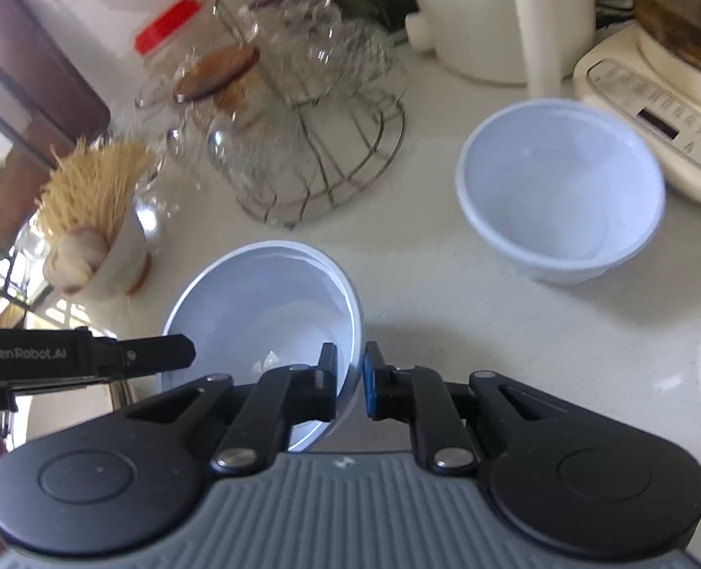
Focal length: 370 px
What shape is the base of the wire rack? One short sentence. The base of the wire rack is round.
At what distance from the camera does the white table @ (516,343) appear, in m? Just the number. 0.182
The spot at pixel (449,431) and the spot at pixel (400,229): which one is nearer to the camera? spot at pixel (449,431)
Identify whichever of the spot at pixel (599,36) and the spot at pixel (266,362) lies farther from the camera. spot at pixel (599,36)
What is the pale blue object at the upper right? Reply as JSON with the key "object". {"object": "bowl"}
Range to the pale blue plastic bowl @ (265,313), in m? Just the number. 0.189
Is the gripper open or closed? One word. Closed
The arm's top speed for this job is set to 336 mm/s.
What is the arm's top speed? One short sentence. The arm's top speed is 336 mm/s.
